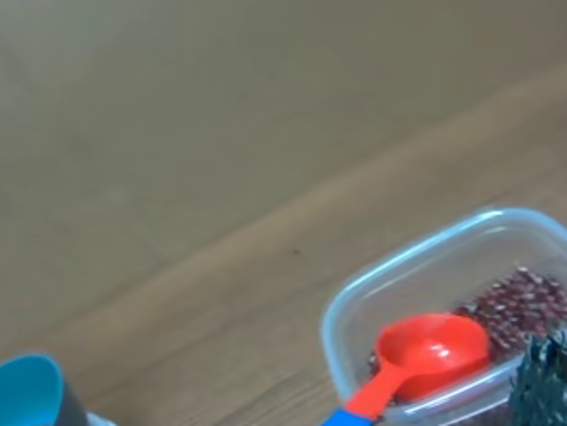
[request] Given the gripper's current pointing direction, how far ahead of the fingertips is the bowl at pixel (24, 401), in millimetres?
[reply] approx. 266 millimetres
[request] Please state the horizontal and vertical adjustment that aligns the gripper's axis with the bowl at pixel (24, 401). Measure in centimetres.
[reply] 18.8 centimetres to the left; 29.7 centimetres down
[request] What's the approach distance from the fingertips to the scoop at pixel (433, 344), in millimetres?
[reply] approx. 192 millimetres
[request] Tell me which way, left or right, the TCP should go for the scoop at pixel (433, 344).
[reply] right
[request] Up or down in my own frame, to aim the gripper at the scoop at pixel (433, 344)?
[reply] down
